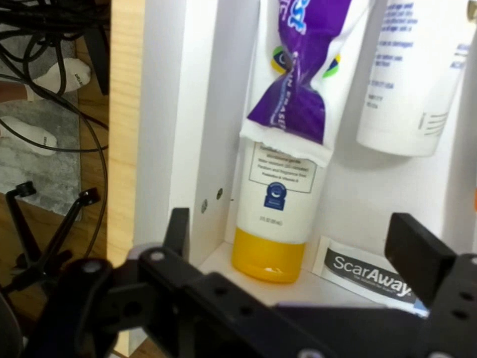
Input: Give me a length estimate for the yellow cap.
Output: Roughly 1.7 in.
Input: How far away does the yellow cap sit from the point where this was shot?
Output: Estimated at 8.7 in.
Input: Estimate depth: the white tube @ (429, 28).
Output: It's about 5.9 in away.
